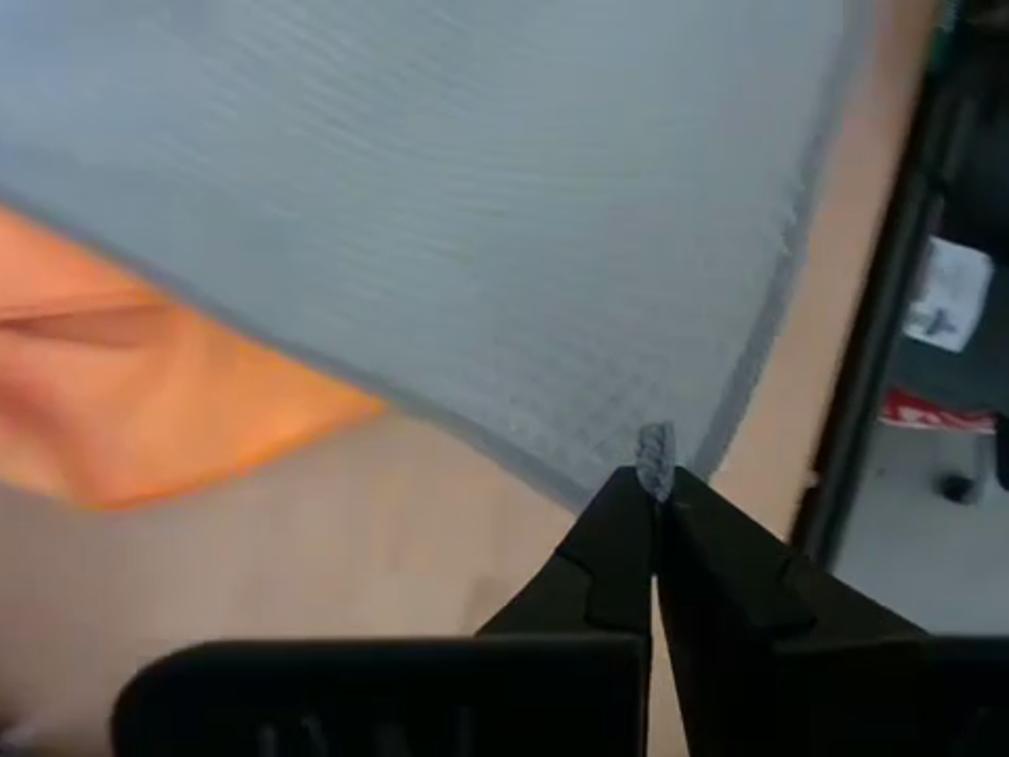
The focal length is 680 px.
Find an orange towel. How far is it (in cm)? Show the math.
Location: (85, 392)
Edge pixels: (40, 491), (143, 284)
Apparent size = sqrt((143 - 40)^2 + (491 - 284)^2) = 231 px
True size: about 8.3 cm
Distance from the camera = focal length * true size / apparent size = 680 * 8.3 / 231 = 24.4 cm
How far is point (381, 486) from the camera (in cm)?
28.2
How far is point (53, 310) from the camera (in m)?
0.231
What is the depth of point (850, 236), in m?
0.317
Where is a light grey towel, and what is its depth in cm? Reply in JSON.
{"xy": [474, 192], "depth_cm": 26.0}
